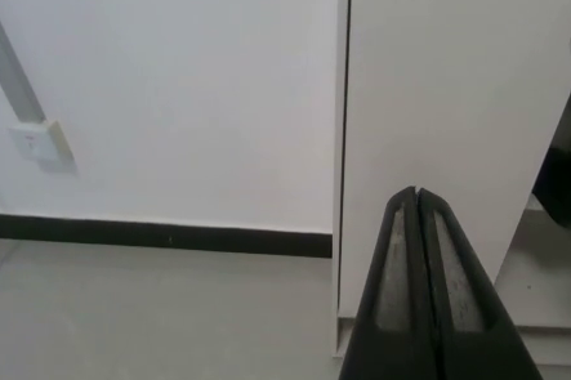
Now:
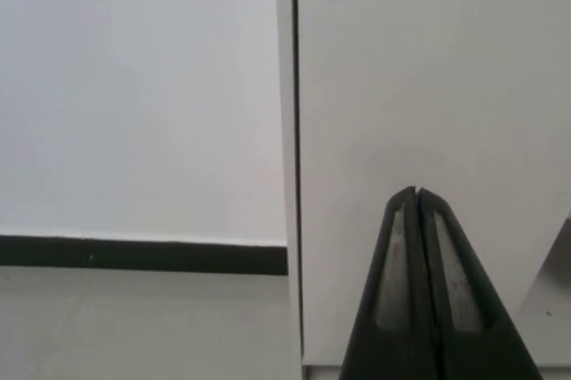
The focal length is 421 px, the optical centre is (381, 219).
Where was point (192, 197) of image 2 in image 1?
[253, 193]
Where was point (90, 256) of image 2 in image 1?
[171, 239]
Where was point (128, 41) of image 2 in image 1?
[218, 79]
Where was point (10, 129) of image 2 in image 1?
[126, 141]
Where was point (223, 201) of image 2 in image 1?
[277, 196]
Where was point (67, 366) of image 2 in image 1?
[161, 320]
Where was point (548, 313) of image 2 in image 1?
[529, 286]
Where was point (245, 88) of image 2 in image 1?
[300, 111]
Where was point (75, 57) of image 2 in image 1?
[179, 90]
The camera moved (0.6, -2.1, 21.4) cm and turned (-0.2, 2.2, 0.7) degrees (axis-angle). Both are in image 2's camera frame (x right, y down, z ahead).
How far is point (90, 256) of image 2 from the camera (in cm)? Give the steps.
In image 1: (171, 239)
Lens distortion: small
Corrected for the turn = (171, 239) rotated by (0.2, -2.2, -0.7) degrees = (151, 241)
Disparity in x = 151 - 90 = 61 px
Pixels from centre = 151 - 381 = -230 px
Depth = (focal length × move right - pixels from centre × move ahead) / disparity = (421 × 0.6 - (-230) × 21.4) / 61 = (252.6 - (-4922)) / 61 = 5174.6 / 61 = 84.8 cm
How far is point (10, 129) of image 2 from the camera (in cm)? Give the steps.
In image 1: (126, 141)
Lens distortion: small
Corrected for the turn = (126, 141) rotated by (0.2, -2.2, -0.7) degrees = (102, 141)
Disparity in x = 102 - 10 = 92 px
Pixels from centre = 102 - 381 = -279 px
Depth = (focal length × move right - pixels from centre × move ahead) / disparity = (421 × 0.6 - (-279) × 21.4) / 92 = (252.6 - (-5970.6)) / 92 = 6223.2 / 92 = 67.6 cm
